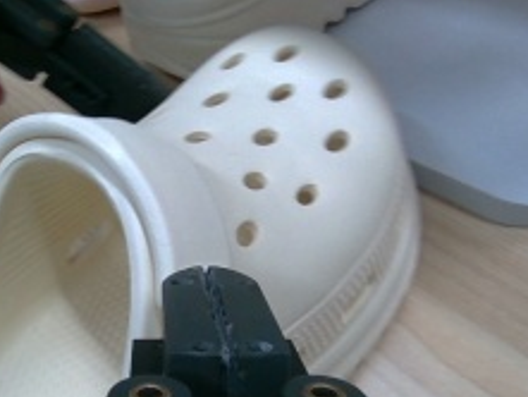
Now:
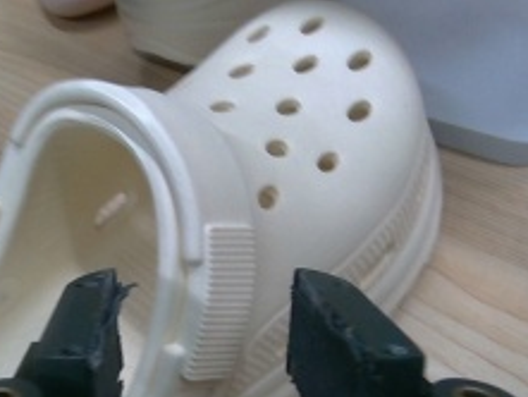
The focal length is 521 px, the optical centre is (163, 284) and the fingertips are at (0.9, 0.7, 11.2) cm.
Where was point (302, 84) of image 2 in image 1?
[278, 113]
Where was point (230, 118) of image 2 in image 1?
[206, 149]
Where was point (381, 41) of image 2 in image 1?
[356, 71]
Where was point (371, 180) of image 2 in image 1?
[350, 214]
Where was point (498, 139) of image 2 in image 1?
[488, 196]
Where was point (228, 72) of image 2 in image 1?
[203, 101]
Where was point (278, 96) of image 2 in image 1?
[254, 126]
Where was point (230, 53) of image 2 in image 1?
[205, 81]
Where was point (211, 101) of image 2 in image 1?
[186, 132]
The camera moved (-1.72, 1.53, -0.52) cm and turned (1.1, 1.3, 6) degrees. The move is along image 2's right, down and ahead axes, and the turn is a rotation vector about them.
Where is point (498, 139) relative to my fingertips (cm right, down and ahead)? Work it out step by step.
Match in image 1: (488, 196)
Lens distortion: small
With the camera's turn undone = (488, 196) rotated by (-1.1, -1.3, -6) degrees = (460, 175)
Parallax in x = 460 - 498 = -38 px
Pixels from centre = 460 - 163 = 297 px
Depth = (focal length * move right - pixels from centre * move ahead) / parallax = (521 * (-1.72) - 297 * (-0.52)) / (-38) = (-896.12 - (-154.44)) / (-38) = -741.68 / (-38) = 19.5 cm
Right of the camera = (x - centre x) * depth / focal length = (498 - 163) * 19.5 / 521 = 12.5 cm
Down from the camera = (y - centre y) * depth / focal length = (139 - 284) * 19.5 / 521 = -5.4 cm
From the fingertips = (right, down, depth) - fingertips = (12.5, -5.4, 19.5) - (0.9, 0.7, 11.2) = (11.6, -6.1, 8.3) cm
Is that point where the fingertips would close? no
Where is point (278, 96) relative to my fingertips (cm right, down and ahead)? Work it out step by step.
Match in image 1: (254, 126)
Lens distortion: small
With the camera's turn undone = (254, 126) rotated by (-1.1, -1.3, -6) degrees = (225, 129)
Parallax in x = 225 - 278 = -53 px
Pixels from centre = 225 - 163 = 62 px
Depth = (focal length * move right - pixels from centre * move ahead) / parallax = (521 * (-1.72) - 62 * (-0.52)) / (-53) = (-896.12 - (-32.24)) / (-53) = -863.88 / (-53) = 16.3 cm
Right of the camera = (x - centre x) * depth / focal length = (278 - 163) * 16.3 / 521 = 3.6 cm
Down from the camera = (y - centre y) * depth / focal length = (96 - 284) * 16.3 / 521 = -5.9 cm
From the fingertips = (right, down, depth) - fingertips = (3.6, -5.9, 16.3) - (0.9, 0.7, 11.2) = (2.7, -6.6, 5.1) cm
Is that point where the fingertips would close? no
